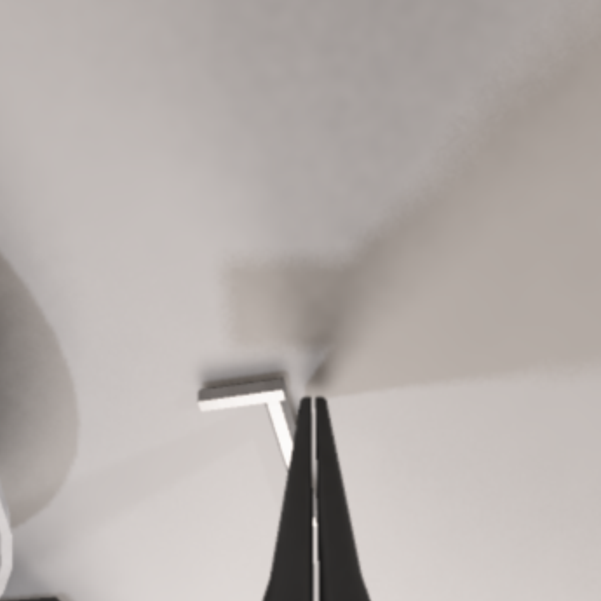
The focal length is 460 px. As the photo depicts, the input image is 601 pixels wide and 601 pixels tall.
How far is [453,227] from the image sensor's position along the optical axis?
11.9cm

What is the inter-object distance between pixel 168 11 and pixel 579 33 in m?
0.09

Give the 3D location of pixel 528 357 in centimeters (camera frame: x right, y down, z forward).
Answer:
(7.0, 1.8, 13.7)

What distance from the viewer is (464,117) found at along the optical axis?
10.7 centimetres

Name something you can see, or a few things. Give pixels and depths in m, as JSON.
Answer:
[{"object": "hex key", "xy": [256, 394], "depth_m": 0.140}]

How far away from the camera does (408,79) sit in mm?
104

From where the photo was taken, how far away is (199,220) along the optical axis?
0.398 feet

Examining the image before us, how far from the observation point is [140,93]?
0.354 ft

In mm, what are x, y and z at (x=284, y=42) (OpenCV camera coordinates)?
(-3, -53, 102)

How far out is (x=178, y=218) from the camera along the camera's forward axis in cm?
12.1

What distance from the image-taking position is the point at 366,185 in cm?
11.5

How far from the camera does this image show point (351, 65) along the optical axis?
10.3 cm
